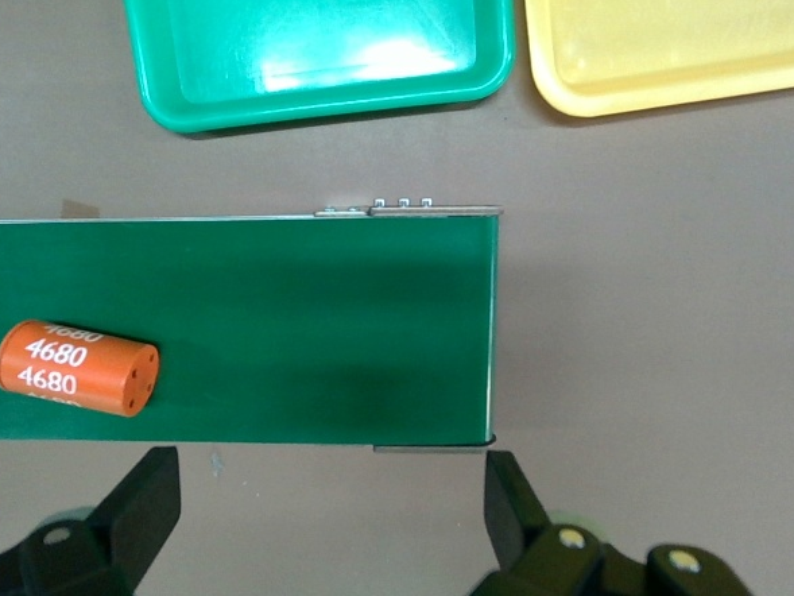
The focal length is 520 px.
**distance from fingertips to the conveyor belt at column 301, row 328?**
~0.172 m.

**distance from fingertips to the orange cylinder at column 77, row 368?**
~0.216 m.

